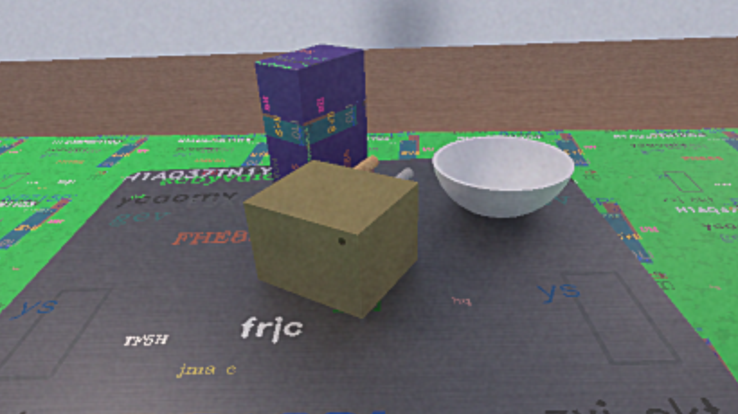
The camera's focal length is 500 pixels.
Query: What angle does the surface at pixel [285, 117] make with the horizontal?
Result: About 90 degrees.
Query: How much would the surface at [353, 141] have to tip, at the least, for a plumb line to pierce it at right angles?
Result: About 90 degrees.
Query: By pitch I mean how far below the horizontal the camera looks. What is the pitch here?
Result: About 28 degrees.
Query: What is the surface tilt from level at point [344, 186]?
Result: About 0 degrees.
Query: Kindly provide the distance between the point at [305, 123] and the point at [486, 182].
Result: About 18.0 centimeters.
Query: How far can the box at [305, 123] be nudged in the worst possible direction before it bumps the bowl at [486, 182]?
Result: About 7.4 centimeters.
